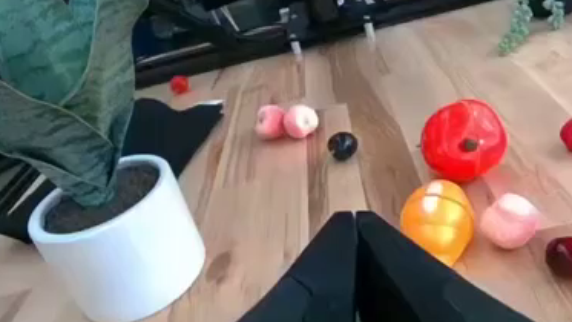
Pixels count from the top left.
**From the camera's view, to reach the small pink peach-shaped toy fruit at pixel column 299, row 121, which way must the red toy vegetable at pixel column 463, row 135 travel horizontally? Format: JSON**
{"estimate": "left"}

**Which side of the image would the red toy vegetable move toward on its way to the dark cherry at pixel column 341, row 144, the left or the right? Format: JSON**
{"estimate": "left"}

**With the gripper fingers opening to 32 millimetres, is the red toy vegetable narrow enough to fit between them? Format: JSON**
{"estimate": false}

